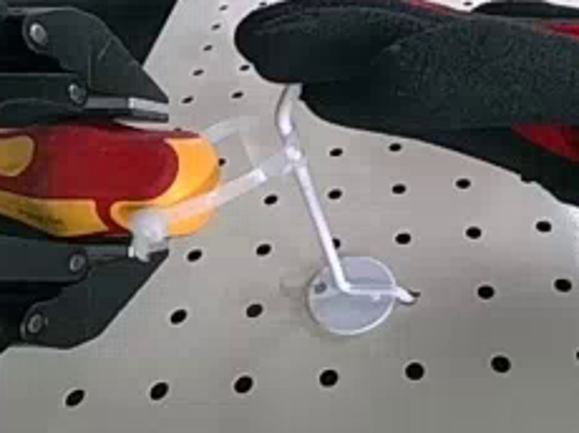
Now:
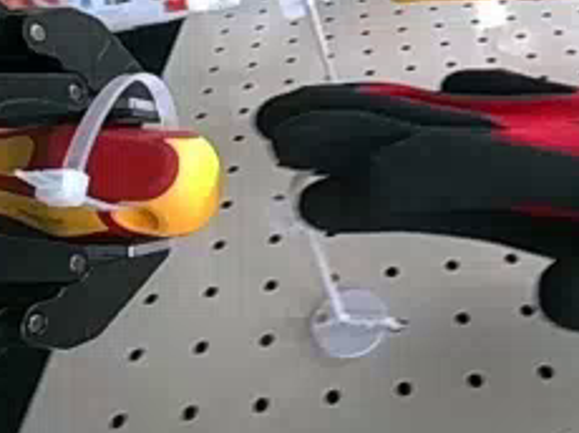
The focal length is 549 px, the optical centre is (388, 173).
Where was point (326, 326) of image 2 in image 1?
[324, 296]
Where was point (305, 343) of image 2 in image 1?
[300, 316]
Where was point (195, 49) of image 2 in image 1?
[196, 9]
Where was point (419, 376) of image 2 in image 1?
[433, 357]
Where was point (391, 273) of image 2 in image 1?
[402, 239]
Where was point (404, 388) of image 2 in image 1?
[414, 371]
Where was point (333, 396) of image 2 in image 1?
[329, 377]
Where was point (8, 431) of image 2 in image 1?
out of view
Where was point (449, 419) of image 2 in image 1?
[468, 408]
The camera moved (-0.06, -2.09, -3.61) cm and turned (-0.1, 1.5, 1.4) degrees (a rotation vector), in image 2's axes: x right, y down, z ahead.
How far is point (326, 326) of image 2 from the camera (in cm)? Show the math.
Same point in image 1: (324, 296)
Lens distortion: small
Without the rotation = (324, 296) rotated by (0.1, -1.5, -1.4) degrees = (312, 297)
Shift in y = 297 - 326 = -29 px
Pixels from centre = 297 - 173 = 124 px
Depth = (focal length × move down - pixels from centre × move ahead) / shift = (549 × (-2.09) - 124 × (-3.61)) / (-29) = (-1147.41 - (-447.64)) / (-29) = -699.77 / (-29) = 24.1 cm
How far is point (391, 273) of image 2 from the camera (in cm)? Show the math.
Same point in image 1: (402, 239)
Lens distortion: small
Without the rotation = (402, 239) rotated by (0.1, -1.5, -1.4) degrees = (389, 238)
Shift in y = 238 - 273 = -35 px
Pixels from centre = 238 - 173 = 65 px
Depth = (focal length × move down - pixels from centre × move ahead) / shift = (549 × (-2.09) - 65 × (-3.61)) / (-35) = (-1147.41 - (-234.65)) / (-35) = -912.76 / (-35) = 26.1 cm
